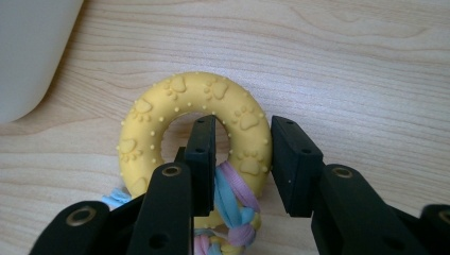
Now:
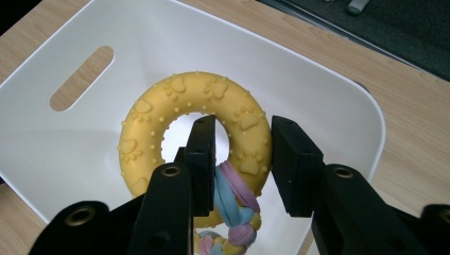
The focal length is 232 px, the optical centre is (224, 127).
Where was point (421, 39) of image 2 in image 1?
out of view
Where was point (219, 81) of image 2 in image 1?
moved
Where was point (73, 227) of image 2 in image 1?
on the gripper
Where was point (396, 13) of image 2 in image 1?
out of view
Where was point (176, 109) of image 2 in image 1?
moved
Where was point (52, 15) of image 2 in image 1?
out of view
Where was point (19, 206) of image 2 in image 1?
out of view
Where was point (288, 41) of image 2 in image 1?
out of view
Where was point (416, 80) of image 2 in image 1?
out of view
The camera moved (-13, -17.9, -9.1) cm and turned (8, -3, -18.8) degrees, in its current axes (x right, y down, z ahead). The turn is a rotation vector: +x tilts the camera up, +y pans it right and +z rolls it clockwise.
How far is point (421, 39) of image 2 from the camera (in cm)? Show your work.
Same point in image 1: out of view, so can't triangulate
Depth by eye ≈ 104.8 cm
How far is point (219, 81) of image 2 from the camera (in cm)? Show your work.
Same point in image 1: it moved, so can't triangulate
Depth by eye ≈ 9.9 cm
